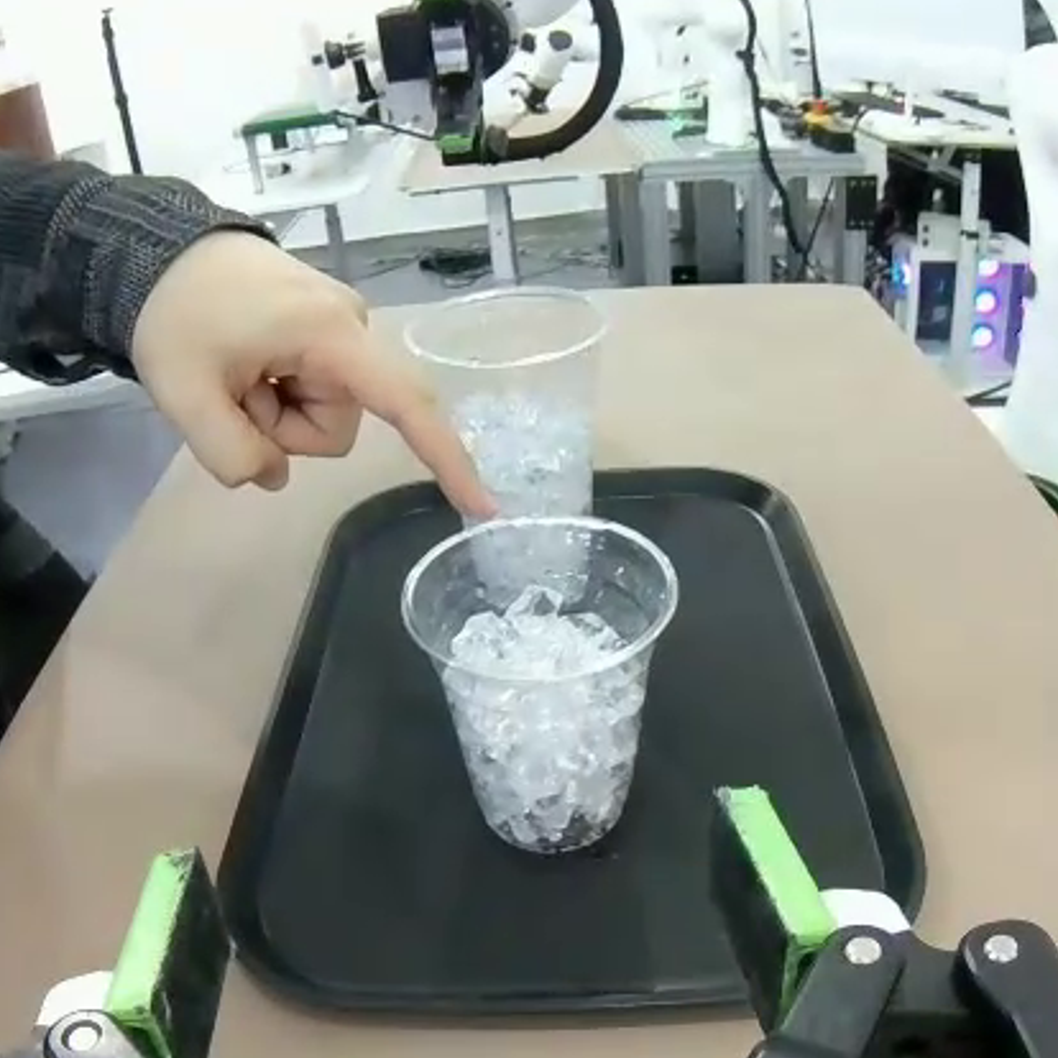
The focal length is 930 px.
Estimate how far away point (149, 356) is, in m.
0.329
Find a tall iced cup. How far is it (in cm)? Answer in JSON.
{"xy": [535, 686], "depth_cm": 28.4}
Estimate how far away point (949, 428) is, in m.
0.570
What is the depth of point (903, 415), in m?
0.590
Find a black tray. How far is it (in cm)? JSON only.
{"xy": [369, 885], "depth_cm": 34.3}
